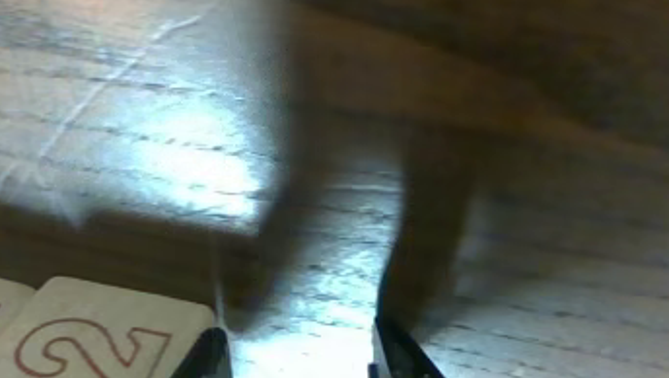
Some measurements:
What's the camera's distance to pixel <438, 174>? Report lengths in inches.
3.4 inches.
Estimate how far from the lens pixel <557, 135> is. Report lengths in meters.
0.082 meters.
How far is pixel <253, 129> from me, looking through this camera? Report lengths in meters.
0.087 meters.
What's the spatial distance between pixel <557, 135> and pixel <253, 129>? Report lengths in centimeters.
4.0 centimeters.
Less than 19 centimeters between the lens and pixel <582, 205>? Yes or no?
Yes.
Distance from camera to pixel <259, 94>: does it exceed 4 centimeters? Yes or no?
Yes.
